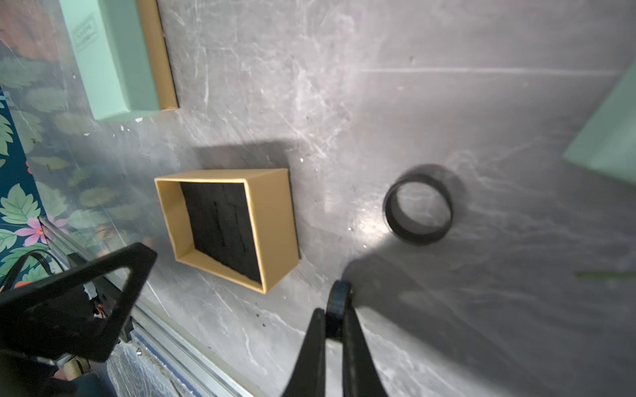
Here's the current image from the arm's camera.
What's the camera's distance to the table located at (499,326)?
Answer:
Roughly 3.1 inches.
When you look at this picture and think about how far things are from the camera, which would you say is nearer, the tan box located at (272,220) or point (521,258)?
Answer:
Point (521,258), it seems.
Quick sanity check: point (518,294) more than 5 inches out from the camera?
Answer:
no
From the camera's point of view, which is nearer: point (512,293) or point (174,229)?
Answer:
The closer one is point (512,293).
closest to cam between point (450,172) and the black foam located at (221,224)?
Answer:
The closer one is point (450,172).
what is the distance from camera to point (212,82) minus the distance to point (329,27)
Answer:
I'd say 1.5 inches.
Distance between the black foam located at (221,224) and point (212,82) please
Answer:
I get 2.8 inches.
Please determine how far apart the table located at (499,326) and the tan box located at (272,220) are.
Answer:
Close to 3.6 inches.
